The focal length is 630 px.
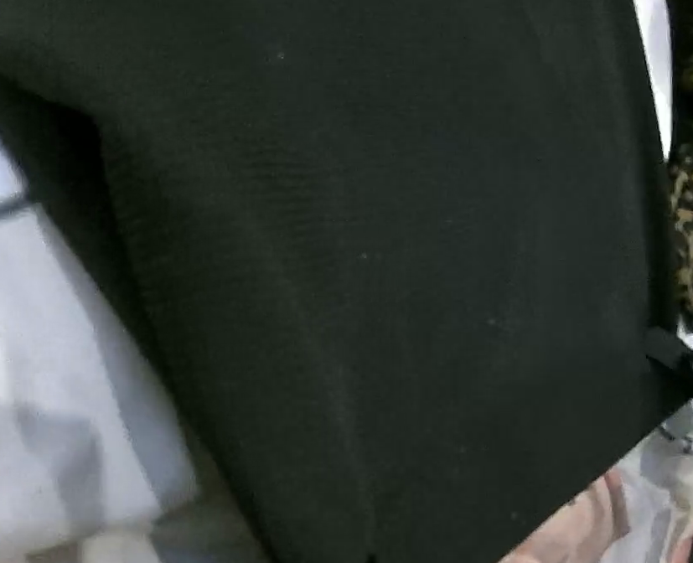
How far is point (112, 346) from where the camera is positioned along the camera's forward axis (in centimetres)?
12.3

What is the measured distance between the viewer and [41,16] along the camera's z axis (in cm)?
10.3

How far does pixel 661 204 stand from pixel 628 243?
2.13 inches

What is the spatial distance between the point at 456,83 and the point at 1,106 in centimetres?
14.8

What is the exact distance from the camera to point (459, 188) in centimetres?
20.3

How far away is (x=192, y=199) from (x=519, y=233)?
0.151 metres

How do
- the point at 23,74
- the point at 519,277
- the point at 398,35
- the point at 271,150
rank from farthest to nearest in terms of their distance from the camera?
the point at 519,277
the point at 398,35
the point at 271,150
the point at 23,74

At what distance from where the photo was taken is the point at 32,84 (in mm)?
101

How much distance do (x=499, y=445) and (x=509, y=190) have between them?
0.308 feet

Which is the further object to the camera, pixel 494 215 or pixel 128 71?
pixel 494 215

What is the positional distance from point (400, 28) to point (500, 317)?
0.345 ft

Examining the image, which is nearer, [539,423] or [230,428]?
[230,428]

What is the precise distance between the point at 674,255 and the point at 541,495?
0.198m

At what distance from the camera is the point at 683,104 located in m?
0.404

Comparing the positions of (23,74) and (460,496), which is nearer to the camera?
(23,74)

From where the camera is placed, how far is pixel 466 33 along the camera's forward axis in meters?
0.214

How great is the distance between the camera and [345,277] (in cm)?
15.8

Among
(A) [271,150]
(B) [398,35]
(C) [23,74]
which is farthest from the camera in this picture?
(B) [398,35]

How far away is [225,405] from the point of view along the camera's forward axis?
11.5 cm

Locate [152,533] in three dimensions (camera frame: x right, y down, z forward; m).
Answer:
(-0.047, 0.058, 0.135)

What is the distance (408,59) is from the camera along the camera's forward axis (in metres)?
0.188

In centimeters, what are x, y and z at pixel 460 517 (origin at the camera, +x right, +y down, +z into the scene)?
(3.8, 7.7, 19.5)

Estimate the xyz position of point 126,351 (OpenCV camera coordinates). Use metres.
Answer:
(-0.046, 0.013, 0.124)
